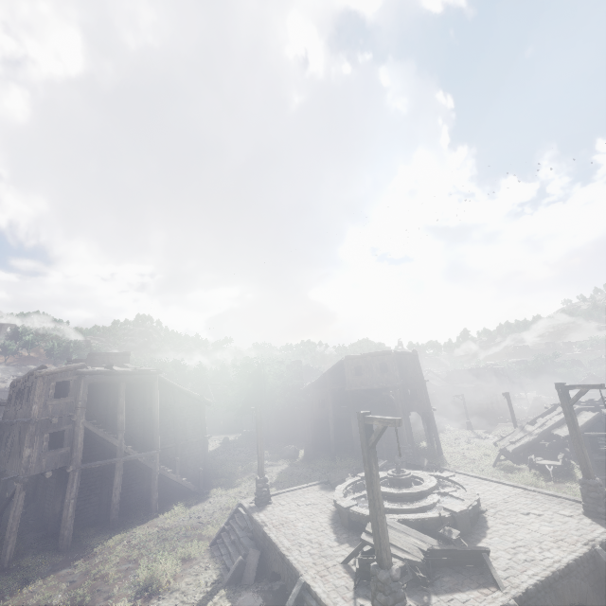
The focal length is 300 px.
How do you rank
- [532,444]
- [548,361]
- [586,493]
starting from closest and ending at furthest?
[586,493]
[532,444]
[548,361]

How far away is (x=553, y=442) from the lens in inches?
936

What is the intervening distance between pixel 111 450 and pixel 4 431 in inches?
304

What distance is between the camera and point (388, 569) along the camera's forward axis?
731 centimetres

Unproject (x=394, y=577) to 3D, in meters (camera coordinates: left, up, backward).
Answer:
(-2.17, -6.50, -7.18)

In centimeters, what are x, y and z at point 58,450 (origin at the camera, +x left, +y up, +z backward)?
(1395, -839, -1727)

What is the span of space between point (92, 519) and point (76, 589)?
7535 millimetres

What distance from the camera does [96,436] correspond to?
20281mm

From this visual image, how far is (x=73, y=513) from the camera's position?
665 inches

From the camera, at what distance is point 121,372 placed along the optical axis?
19781mm

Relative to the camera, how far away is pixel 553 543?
32.4 feet

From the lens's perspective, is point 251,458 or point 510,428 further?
point 510,428

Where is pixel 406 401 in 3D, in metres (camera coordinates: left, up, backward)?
(-9.86, -9.41, -28.83)

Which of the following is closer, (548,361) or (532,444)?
(532,444)

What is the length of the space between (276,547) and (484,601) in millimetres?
6801

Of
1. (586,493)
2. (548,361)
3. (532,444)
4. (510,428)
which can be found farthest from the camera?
(548,361)

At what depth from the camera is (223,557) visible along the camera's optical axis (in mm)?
13430

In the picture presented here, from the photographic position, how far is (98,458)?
20.2 meters

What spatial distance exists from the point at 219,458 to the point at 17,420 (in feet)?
55.6

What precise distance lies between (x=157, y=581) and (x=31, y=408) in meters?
11.9

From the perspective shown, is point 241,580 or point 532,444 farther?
point 532,444

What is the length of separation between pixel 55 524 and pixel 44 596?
619 cm

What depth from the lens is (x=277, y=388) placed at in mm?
38656
